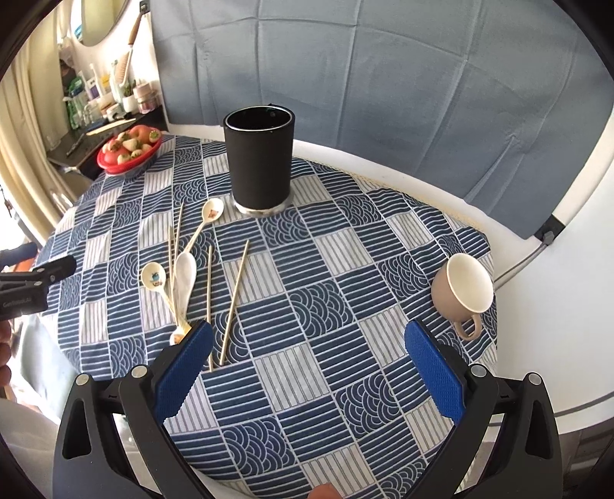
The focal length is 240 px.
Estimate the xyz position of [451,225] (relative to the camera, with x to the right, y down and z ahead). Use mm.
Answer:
(304, -62, 426)

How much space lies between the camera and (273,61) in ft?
1.25

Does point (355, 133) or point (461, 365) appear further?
point (355, 133)

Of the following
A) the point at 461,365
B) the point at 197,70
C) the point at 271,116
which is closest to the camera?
the point at 461,365

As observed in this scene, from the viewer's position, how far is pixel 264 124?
0.35m

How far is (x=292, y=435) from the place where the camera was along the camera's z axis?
0.22m

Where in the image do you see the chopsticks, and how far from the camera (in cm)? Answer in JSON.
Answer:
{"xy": [233, 304], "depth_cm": 30.7}

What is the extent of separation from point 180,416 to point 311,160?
23.15 inches

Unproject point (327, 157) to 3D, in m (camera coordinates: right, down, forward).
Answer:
(0.053, -0.239, 0.543)

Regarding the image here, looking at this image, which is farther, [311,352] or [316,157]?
[316,157]

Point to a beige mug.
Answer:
(462,293)

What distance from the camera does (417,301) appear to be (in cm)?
33.4

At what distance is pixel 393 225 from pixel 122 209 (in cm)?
55.6

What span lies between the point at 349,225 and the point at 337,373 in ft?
0.80

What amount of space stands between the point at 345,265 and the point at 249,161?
212 mm

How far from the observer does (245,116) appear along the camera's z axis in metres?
0.33

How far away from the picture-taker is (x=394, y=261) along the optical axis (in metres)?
0.37

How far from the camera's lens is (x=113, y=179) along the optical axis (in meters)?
0.43

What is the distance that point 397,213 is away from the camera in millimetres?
426
